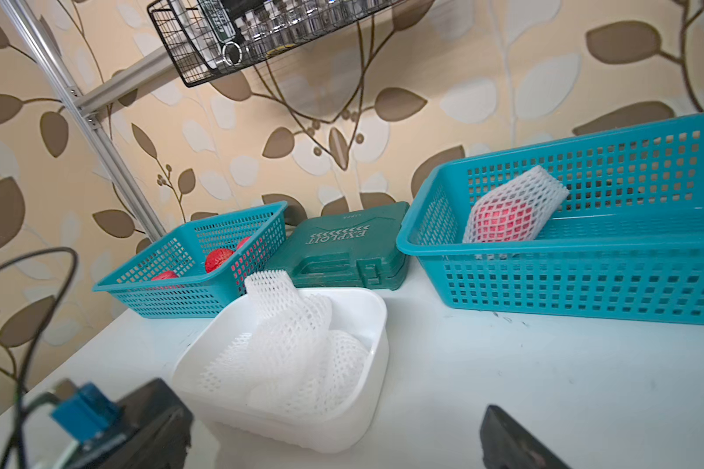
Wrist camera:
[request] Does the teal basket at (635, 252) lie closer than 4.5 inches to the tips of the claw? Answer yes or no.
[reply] no
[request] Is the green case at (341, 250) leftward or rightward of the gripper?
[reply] right
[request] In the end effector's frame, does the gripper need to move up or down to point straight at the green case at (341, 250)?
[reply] down
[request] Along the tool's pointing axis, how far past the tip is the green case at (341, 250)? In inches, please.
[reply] 14.6 inches
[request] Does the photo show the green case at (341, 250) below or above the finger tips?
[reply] above
